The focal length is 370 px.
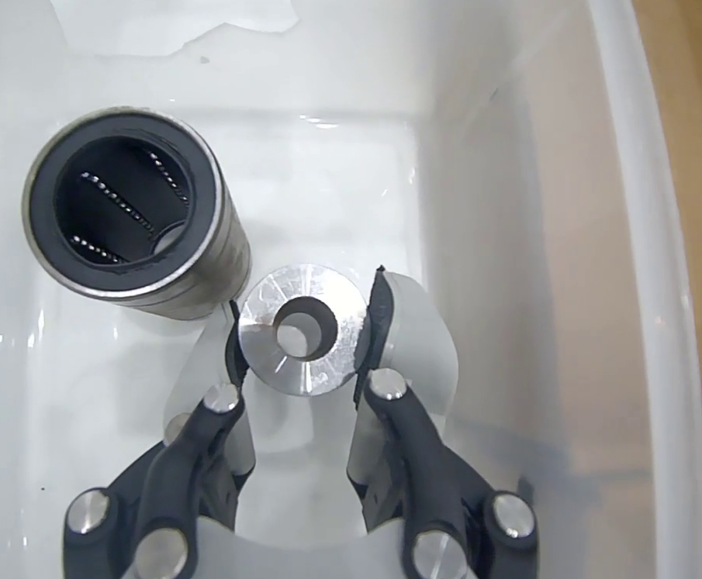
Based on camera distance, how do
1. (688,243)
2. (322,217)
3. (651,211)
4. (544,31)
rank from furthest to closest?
(688,243) > (322,217) > (544,31) > (651,211)

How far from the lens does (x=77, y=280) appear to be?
82mm

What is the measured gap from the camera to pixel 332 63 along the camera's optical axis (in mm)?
145

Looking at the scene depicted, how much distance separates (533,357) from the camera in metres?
0.105

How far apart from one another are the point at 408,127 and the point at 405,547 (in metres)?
0.168

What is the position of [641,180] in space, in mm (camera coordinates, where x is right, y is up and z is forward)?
(59, 22, 77)

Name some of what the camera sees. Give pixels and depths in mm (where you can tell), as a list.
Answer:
- clear bin [610,218]
- single black-lined cylindrical bearing [136,233]: 127 mm

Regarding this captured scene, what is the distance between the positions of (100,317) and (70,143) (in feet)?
0.268

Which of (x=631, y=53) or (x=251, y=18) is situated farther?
(x=251, y=18)

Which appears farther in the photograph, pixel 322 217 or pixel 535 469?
pixel 322 217

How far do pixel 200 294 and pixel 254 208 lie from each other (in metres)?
0.064

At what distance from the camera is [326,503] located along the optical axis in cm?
14.8

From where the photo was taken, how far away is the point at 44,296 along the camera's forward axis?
5.51 inches

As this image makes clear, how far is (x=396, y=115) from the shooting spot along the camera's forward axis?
17.4 centimetres

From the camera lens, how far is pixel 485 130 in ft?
0.420

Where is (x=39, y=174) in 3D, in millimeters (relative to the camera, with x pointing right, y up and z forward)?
(-78, 29, 84)

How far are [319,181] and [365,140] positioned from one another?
1.18 inches

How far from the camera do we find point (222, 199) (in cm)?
8.9
